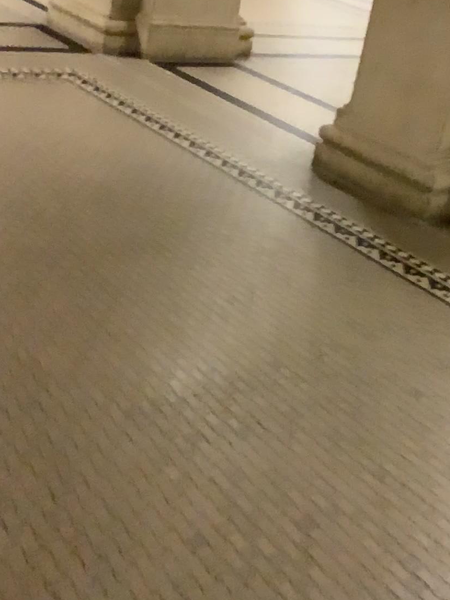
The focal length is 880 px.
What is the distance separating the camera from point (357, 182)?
12.7 ft

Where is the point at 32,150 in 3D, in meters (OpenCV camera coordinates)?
(-0.79, -0.62, 3.64)

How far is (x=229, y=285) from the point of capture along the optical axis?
281 centimetres

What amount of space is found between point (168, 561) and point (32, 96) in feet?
10.2

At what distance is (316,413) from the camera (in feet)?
7.39

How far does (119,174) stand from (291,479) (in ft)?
6.25

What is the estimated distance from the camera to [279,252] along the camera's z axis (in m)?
3.13

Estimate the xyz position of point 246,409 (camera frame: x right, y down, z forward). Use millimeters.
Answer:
(54, 274, 2220)

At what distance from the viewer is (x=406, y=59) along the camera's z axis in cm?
365

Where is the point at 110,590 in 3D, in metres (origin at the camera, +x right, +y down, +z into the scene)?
(-0.21, 0.52, 1.63)

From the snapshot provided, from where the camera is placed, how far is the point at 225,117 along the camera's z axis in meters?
4.63

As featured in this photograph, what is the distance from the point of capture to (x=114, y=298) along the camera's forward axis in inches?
102

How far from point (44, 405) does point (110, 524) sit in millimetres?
419

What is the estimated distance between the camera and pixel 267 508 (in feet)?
6.21

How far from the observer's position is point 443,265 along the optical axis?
129 inches
